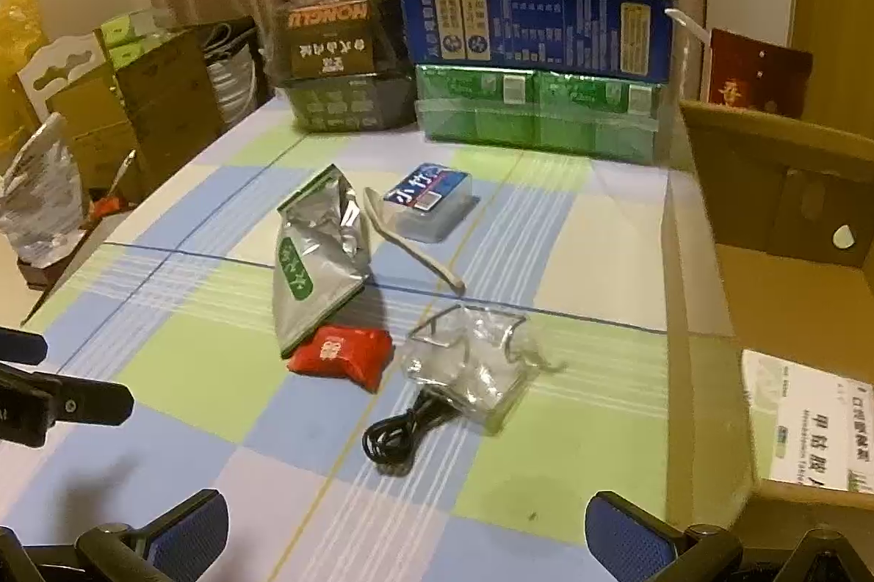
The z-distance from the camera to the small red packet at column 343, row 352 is 35.9 centimetres.
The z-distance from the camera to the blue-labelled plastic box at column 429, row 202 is 44.9 centimetres.
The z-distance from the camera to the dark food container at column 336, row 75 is 56.8 centimetres.
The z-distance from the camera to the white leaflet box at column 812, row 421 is 22.3 centimetres.
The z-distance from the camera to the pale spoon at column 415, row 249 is 44.3 centimetres.
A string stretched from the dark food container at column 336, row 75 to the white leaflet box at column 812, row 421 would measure 57.6 centimetres.
